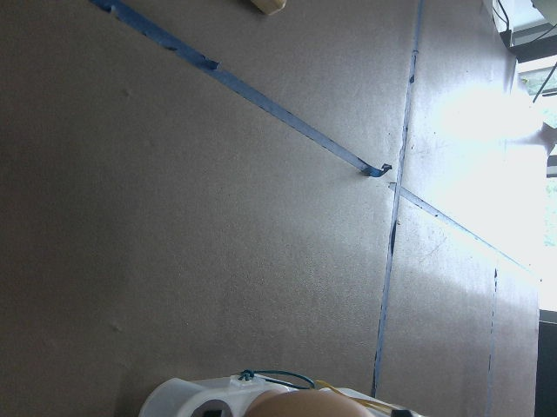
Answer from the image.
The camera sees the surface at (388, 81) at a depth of 17.2 in.
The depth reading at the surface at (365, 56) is 15.9 in.
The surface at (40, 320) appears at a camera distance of 7.3 in.
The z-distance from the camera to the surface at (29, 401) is 7.2 in.
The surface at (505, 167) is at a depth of 31.0 in.
